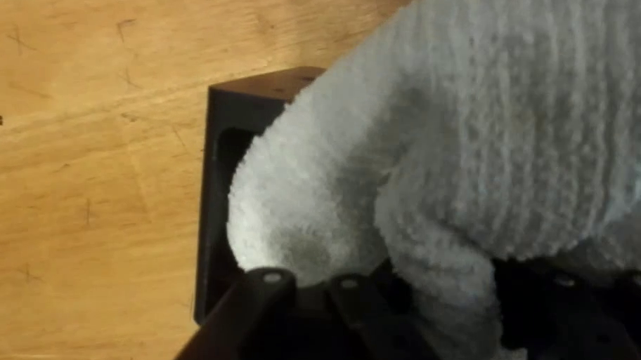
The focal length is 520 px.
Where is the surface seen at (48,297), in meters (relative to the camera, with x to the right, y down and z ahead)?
(-0.178, 0.077, 0.347)

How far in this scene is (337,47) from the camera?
27.0 cm

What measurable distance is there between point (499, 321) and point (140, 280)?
10.24 inches

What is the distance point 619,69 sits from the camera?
93 millimetres

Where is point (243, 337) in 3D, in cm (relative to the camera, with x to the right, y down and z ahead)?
(-1.5, 3.1, 10.1)

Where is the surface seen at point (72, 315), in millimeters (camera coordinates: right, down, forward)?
(-163, 89, 347)

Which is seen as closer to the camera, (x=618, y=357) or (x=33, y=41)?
(x=618, y=357)

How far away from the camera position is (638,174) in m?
0.100

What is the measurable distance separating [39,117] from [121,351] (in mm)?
158

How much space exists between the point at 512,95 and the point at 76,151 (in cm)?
28.2

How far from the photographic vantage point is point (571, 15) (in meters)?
0.095

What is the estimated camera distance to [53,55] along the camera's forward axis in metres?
0.302

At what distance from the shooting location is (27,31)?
0.988 ft

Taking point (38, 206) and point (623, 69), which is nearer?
point (623, 69)

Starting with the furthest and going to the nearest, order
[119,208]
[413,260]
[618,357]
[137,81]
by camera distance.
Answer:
[119,208] > [137,81] > [413,260] > [618,357]

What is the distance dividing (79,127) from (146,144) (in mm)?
42

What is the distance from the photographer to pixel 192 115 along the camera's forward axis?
295 millimetres

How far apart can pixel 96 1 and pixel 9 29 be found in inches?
2.27

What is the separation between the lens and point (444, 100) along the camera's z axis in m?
0.105

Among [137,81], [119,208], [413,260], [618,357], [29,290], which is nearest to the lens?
[618,357]

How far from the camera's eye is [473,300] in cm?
11.7

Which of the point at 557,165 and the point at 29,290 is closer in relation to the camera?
the point at 557,165

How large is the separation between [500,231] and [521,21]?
0.143 ft
